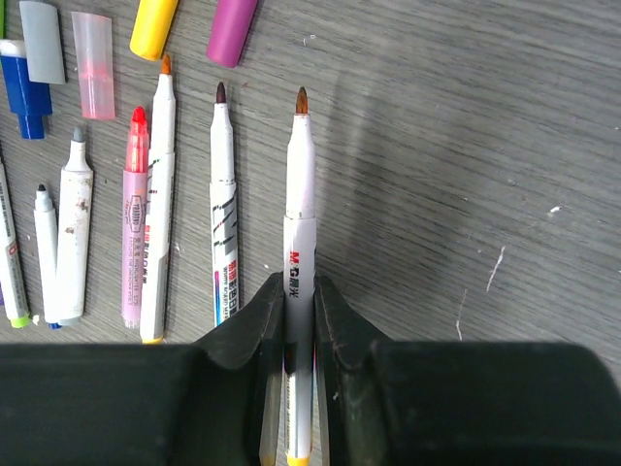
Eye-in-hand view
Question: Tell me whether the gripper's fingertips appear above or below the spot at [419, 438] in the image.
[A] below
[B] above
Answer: [B] above

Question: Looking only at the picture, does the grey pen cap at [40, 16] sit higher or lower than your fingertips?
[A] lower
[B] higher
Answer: [B] higher

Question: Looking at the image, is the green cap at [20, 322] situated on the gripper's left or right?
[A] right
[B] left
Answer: [B] left

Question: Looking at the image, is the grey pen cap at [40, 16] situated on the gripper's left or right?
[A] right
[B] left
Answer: [B] left

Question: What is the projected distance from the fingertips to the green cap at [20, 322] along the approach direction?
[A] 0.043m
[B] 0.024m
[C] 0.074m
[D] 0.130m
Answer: [B] 0.024m

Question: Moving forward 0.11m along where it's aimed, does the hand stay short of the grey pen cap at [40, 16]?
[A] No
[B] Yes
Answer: [A] No

